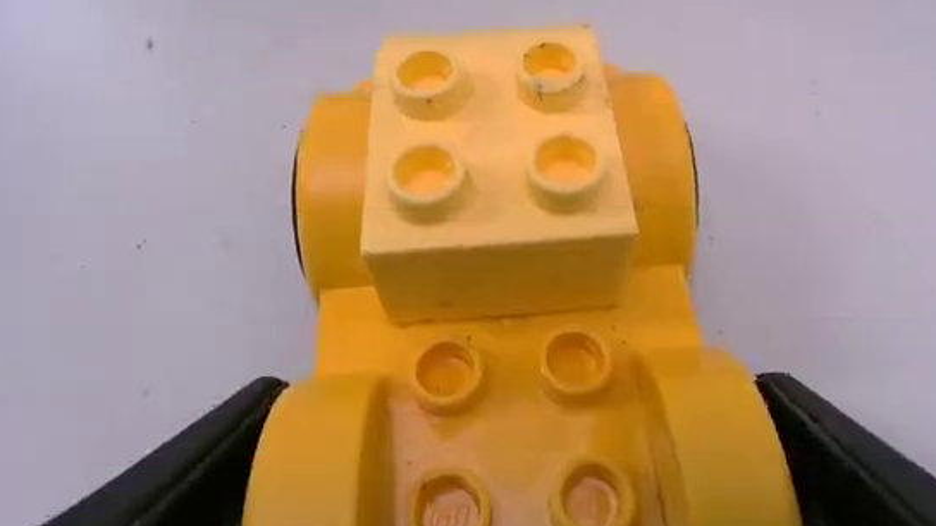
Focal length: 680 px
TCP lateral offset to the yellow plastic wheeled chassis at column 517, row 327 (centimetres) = 0.1 left
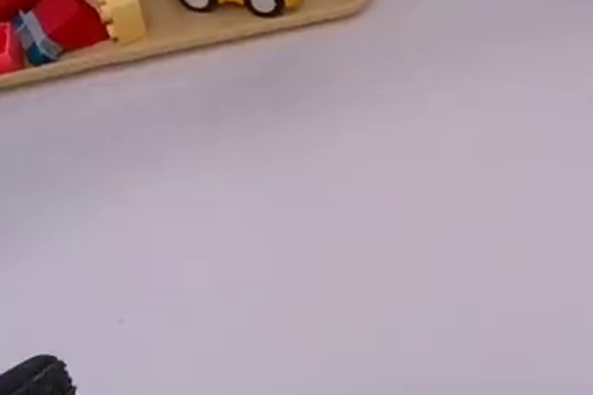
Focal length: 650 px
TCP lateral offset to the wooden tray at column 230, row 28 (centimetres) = 10.3 left
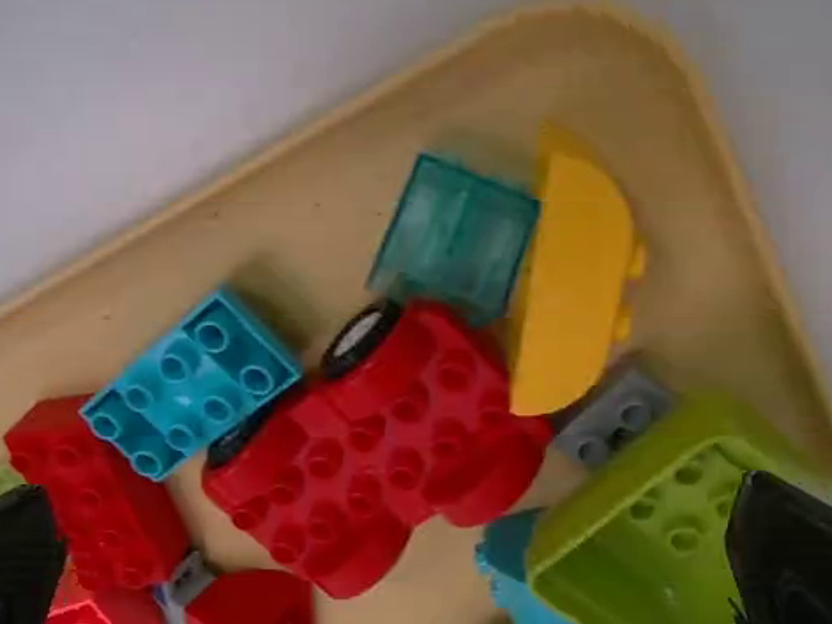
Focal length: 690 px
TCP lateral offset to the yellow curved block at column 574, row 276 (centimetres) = 4.1 right
